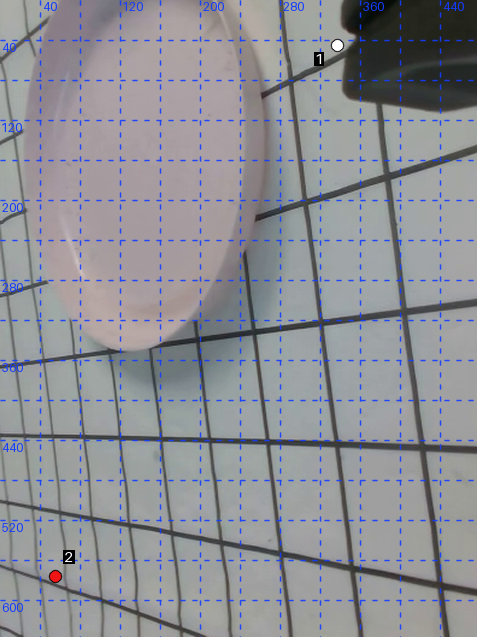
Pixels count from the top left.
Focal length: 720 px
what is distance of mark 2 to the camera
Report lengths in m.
0.475
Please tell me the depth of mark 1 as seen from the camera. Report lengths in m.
0.267
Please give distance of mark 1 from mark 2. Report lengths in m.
0.372
